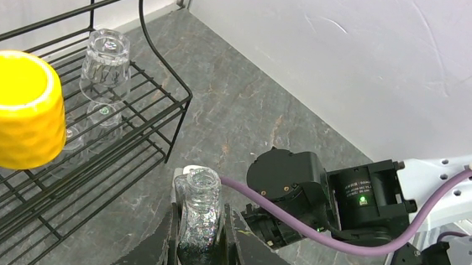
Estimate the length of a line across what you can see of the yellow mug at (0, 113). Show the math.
Actual size ~ 11.0 cm
Edge pixels: (0, 50), (0, 165)
Apparent size = 165 - 50 = 115 px
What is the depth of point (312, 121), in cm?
76.3
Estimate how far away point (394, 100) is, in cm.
70.6
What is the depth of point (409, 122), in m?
0.715
